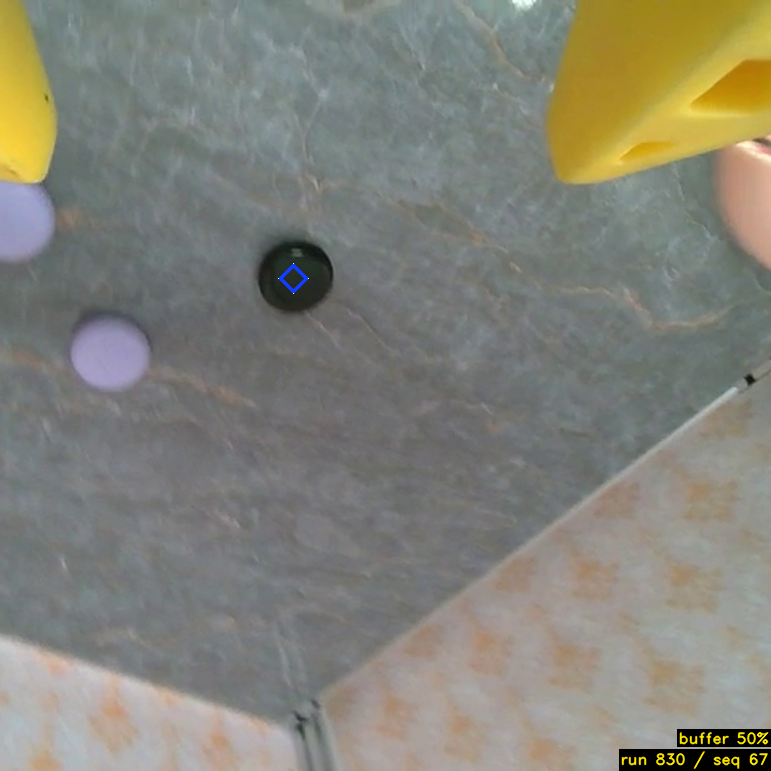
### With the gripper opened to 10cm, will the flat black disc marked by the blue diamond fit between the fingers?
Yes

